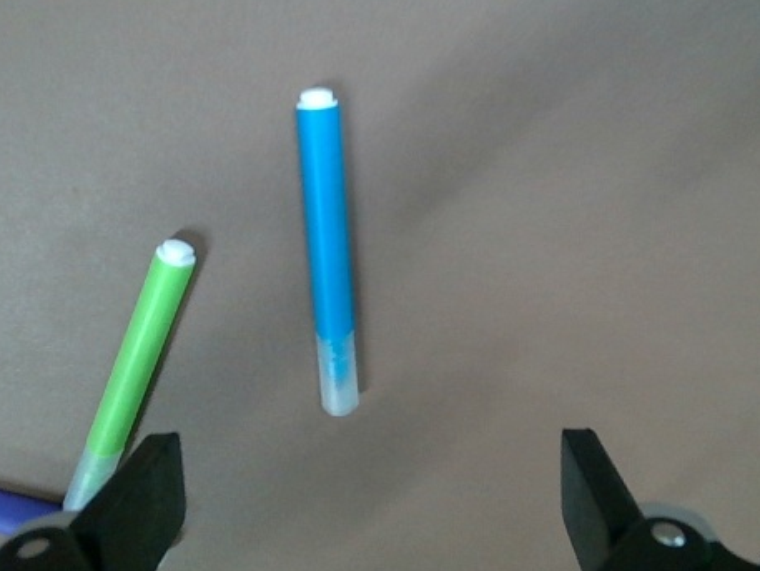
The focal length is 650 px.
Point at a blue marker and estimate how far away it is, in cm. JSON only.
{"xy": [316, 112], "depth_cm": 22.9}
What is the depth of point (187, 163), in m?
0.244
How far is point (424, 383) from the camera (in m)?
0.278
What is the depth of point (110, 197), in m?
0.245
